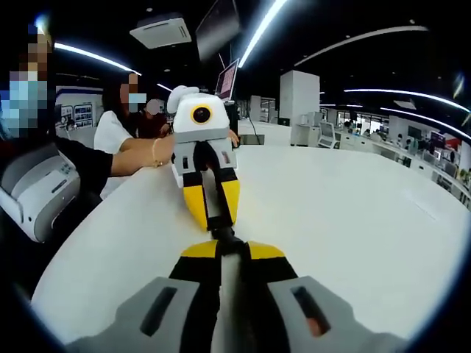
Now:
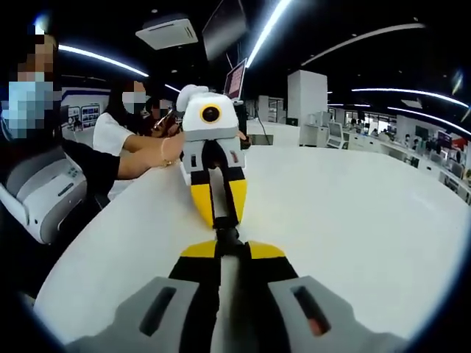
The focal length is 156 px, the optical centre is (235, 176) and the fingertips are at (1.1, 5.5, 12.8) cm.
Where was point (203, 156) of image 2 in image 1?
[195, 157]
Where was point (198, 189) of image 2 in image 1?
[190, 191]
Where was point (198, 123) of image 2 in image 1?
[189, 124]
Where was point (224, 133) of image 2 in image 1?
[215, 134]
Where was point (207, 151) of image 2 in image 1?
[198, 152]
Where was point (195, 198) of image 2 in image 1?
[188, 199]
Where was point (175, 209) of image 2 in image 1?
[168, 210]
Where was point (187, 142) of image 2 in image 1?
[178, 143]
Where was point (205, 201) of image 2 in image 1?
[198, 203]
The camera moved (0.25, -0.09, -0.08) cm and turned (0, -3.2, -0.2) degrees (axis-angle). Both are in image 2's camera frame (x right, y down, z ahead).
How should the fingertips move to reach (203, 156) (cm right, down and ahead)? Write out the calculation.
Same point in image 1: (195, 157)
Lens distortion: small
With the camera's turn undone = (195, 157) rotated by (0, 3.2, 0.2) degrees = (204, 157)
Disparity in x = 204 - 203 = 1 px, too small to triangulate
Estimated depth: about 19.2 cm
Right of the camera = (x - centre x) * depth / focal length = (203 - 235) * 19.2 / 156 = -3.9 cm
Down from the camera = (y - centre y) * depth / focal length = (156 - 176) * 19.2 / 156 = -2.5 cm
From the fingertips = (right, down, depth) - fingertips = (-3.9, -2.5, 19.2) - (1.1, 5.5, 12.8) = (-5.0, -8.0, 6.4) cm
Between the fingers? no
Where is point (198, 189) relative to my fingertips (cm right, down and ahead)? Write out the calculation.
Same point in image 1: (190, 191)
Lens distortion: small
With the camera's turn undone = (190, 191) rotated by (0, 3.2, 0.2) degrees = (199, 191)
Disparity in y = 191 - 189 = 2 px, too small to triangulate
Estimated depth: about 17.0 cm
Right of the camera = (x - centre x) * depth / focal length = (198 - 235) * 17.0 / 156 = -4.0 cm
Down from the camera = (y - centre y) * depth / focal length = (189 - 176) * 17.0 / 156 = 1.4 cm
From the fingertips = (right, down, depth) - fingertips = (-4.0, 1.4, 17.0) - (1.1, 5.5, 12.8) = (-5.1, -4.1, 4.2) cm
Between the fingers? no
